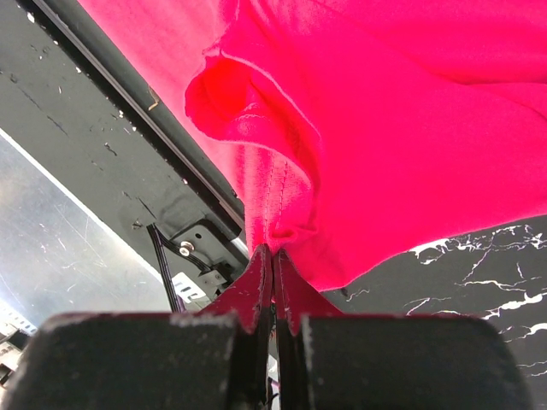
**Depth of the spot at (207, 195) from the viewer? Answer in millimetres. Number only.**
296

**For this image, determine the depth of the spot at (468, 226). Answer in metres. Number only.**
0.209

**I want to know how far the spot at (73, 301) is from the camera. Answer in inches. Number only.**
17.9

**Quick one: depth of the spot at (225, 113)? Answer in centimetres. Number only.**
16.2

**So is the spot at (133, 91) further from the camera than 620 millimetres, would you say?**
no

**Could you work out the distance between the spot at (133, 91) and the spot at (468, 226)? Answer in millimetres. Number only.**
259

